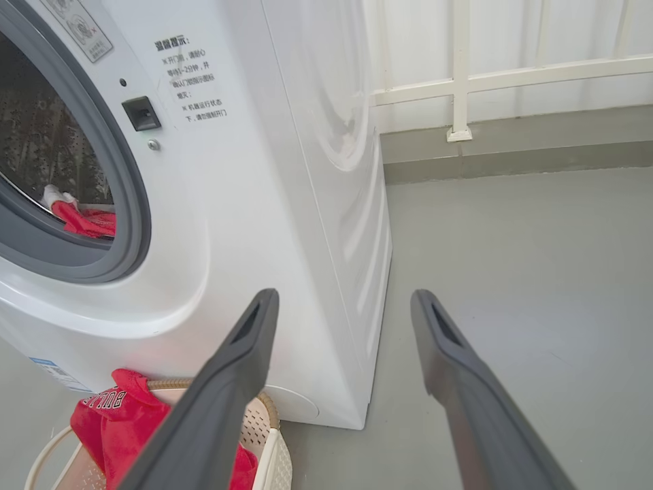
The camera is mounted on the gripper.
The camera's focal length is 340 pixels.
the spot at column 536, row 50 distance from lens ... 885 mm.
the spot at column 367, row 214 distance from lens ... 508 mm.
the spot at column 269, row 410 distance from lens ... 395 mm.
the spot at column 604, row 299 distance from lens ... 546 mm.
the spot at column 588, row 197 distance from lens ... 765 mm.
the spot at column 509, row 325 distance from lens ... 552 mm.
sensor-to-spot at column 88, row 291 distance ... 422 mm.
the spot at column 269, row 410–the spot at column 88, row 291 distance ... 273 mm.
